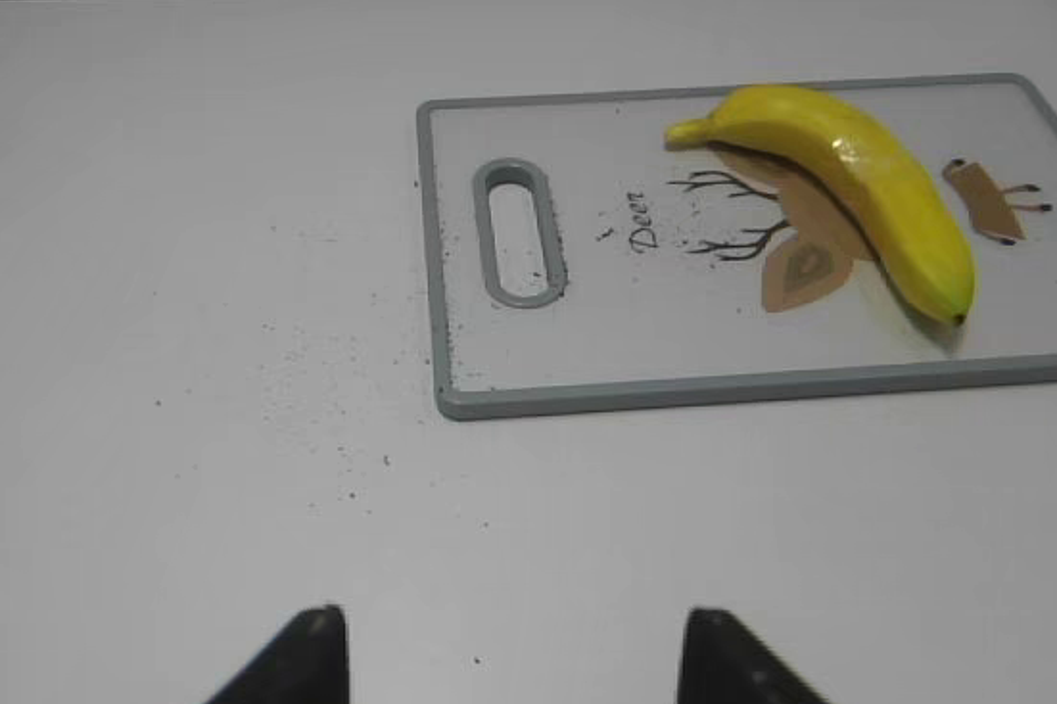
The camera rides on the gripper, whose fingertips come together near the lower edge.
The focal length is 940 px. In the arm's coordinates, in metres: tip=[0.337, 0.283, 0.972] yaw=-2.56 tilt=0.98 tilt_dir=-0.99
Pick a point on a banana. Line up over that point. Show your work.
Banana: at (812, 129)
Spot straight below the gripper: below the image
Error right in the image ≈ 0.152 m
Error up in the image ≈ 0.359 m
Image right, in the arm's axes = (cos(yaw), sin(yaw)) = (cos(-2.56), sin(-2.56)) = (-0.836, -0.549)
Image up, in the arm's axes = (-sin(yaw), cos(yaw)) = (0.549, -0.836)
Move = error right × image right + error up × image up = 0.152 × (-0.836, -0.549) + 0.359 × (0.549, -0.836) = (0.070, -0.384) m
New position = tip + move = (0.337, 0.283) + (0.070, -0.384) = (0.407, -0.101) m
Length of the move = √(0.070² + (-0.384)²) = 0.390 m
Lined up before moving (within 0.02 m)? 0.390 ≥ 0.02, so no
